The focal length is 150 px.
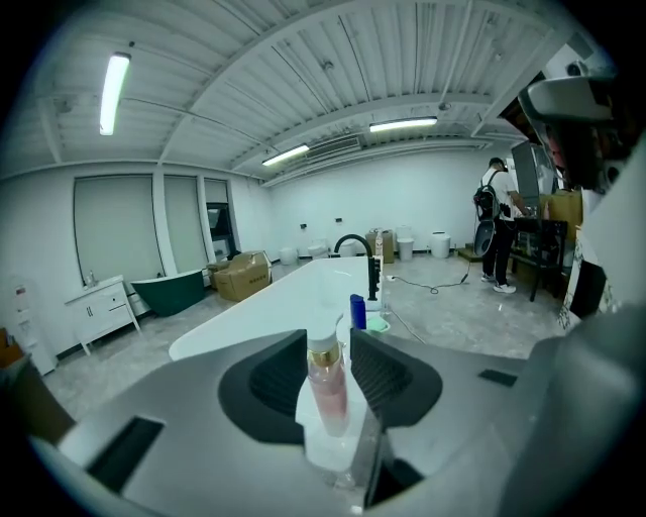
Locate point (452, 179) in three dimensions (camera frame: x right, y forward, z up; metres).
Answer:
(3.045, 2.778, 1.859)

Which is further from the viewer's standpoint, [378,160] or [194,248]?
[378,160]

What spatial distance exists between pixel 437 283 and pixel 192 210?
474.1 cm

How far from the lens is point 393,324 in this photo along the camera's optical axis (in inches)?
50.30

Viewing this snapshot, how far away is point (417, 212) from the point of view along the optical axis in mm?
3316

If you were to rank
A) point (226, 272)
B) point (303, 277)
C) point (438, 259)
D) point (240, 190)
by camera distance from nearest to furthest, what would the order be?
point (303, 277) → point (226, 272) → point (438, 259) → point (240, 190)

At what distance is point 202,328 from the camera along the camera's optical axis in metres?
0.55

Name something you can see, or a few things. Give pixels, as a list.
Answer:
- bottle (326, 389)

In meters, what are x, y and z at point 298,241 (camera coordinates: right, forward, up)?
(-0.848, 4.684, 0.466)

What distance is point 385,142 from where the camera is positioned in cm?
311.5

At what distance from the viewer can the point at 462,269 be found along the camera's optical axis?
6.964ft

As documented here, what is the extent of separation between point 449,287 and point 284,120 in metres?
3.67

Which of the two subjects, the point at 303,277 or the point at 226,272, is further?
the point at 226,272

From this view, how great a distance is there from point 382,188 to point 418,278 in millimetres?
2429

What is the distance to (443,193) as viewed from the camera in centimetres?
295.8

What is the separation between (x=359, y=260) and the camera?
1.46 m

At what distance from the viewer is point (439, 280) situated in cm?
195.0

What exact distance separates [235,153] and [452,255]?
5.42 m
